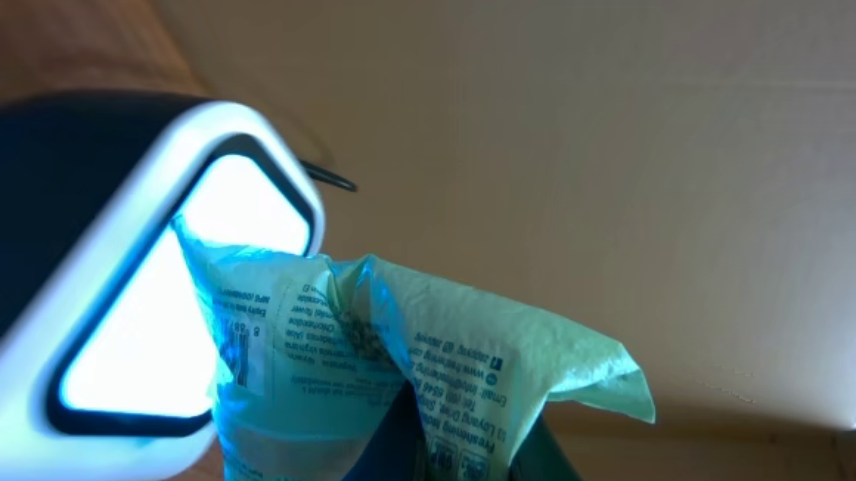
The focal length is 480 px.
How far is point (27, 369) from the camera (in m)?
0.099
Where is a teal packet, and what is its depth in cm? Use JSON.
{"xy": [329, 328], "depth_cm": 10.0}
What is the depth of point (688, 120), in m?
0.246
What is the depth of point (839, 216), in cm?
29.6
